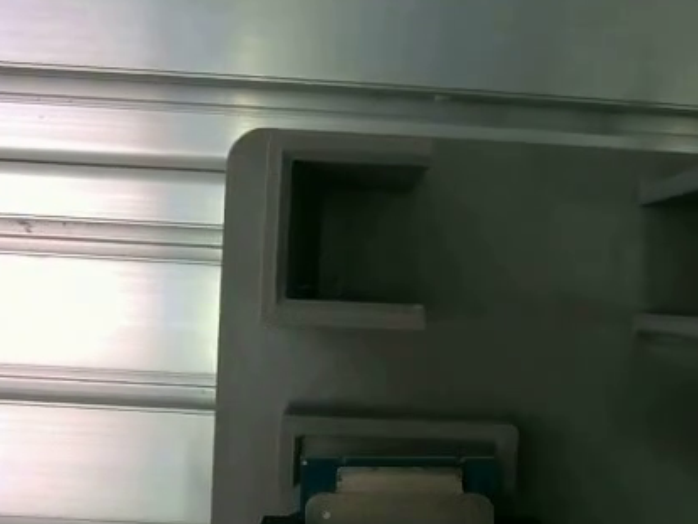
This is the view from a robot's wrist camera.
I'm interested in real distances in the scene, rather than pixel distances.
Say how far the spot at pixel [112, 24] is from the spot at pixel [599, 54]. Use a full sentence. The distance from the spot at pixel [112, 24] to the spot at pixel [599, 54] is 12.9 cm.
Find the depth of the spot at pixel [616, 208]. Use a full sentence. As far as I can tell, the spot at pixel [616, 208] is 17.1 cm from the camera.
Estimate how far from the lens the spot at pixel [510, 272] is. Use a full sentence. The camera is separated from the spot at pixel [510, 272] by 17.1 cm.
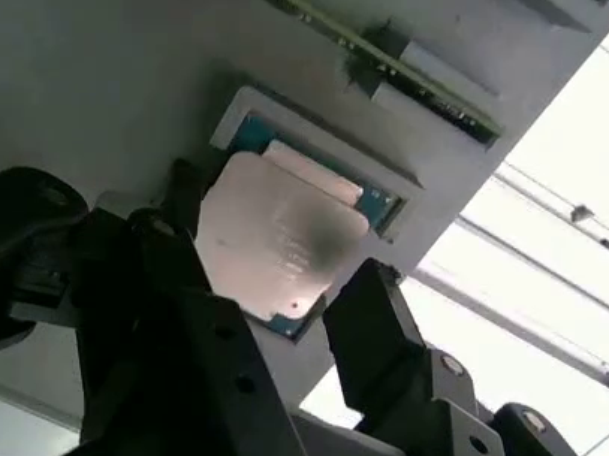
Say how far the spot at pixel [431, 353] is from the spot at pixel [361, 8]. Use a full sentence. The distance from the spot at pixel [431, 353] to the spot at pixel [361, 8] is 8.5 cm.
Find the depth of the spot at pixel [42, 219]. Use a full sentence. As far as I can tell, the spot at pixel [42, 219] is 9.4 cm from the camera.
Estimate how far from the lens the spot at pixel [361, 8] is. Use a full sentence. The camera is separated from the spot at pixel [361, 8] by 15.1 cm.
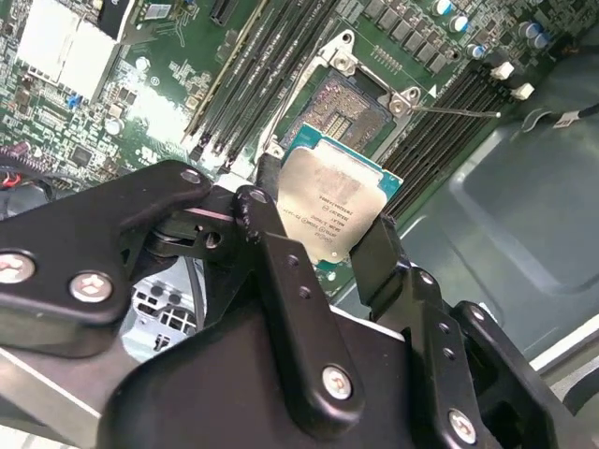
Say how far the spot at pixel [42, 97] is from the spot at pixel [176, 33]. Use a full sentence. The distance from the spot at pixel [42, 97] to the spot at pixel [176, 33] is 9.8 cm.
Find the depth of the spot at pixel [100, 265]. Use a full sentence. As far as I can tell, the spot at pixel [100, 265] is 6.5 cm from the camera.
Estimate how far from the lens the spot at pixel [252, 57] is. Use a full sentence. The camera is separated from the spot at pixel [252, 57] by 22.6 cm.
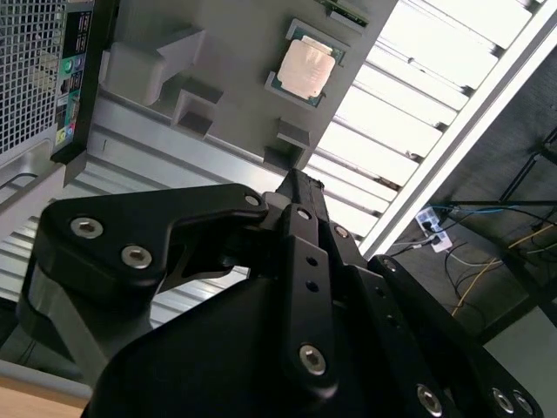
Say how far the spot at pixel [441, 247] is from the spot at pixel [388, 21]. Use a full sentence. The distance from the spot at pixel [441, 247] to the spot at pixel [388, 21] is 127.4 cm.
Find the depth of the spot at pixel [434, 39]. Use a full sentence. As far as I can tell, the spot at pixel [434, 39] is 30.8 cm from the camera.
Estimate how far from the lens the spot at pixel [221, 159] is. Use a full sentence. The camera is separated from the spot at pixel [221, 159] by 37.8 cm.
